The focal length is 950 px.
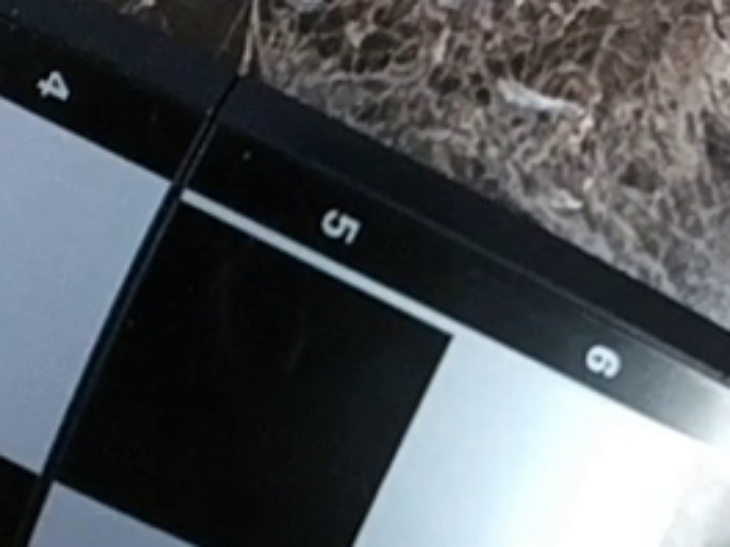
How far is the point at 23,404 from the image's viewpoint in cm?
9.4

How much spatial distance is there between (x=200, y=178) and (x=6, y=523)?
0.041 m

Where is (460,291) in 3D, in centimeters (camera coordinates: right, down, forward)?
(1.0, 0.2, 9.8)

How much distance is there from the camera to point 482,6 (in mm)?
115

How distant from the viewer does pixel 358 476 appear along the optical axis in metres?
0.097

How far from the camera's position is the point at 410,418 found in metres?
0.098

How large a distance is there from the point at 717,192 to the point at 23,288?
8.6 cm

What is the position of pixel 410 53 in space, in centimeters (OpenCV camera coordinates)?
(0.5, -2.7, 11.4)

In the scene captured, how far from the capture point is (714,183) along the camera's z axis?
0.388ft

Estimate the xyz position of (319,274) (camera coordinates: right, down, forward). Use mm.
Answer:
(-5, 0, 97)

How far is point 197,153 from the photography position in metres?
0.096

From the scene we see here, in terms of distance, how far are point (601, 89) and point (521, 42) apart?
1.2 centimetres

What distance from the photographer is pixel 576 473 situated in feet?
0.327

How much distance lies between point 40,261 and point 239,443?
2.8 centimetres

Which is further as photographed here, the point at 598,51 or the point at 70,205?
the point at 598,51

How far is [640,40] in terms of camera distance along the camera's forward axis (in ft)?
0.384

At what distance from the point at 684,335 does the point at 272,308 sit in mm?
45

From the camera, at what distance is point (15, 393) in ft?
0.307

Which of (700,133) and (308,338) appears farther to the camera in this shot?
(700,133)

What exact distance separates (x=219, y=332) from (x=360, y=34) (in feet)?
0.136

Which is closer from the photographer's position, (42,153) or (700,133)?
(42,153)
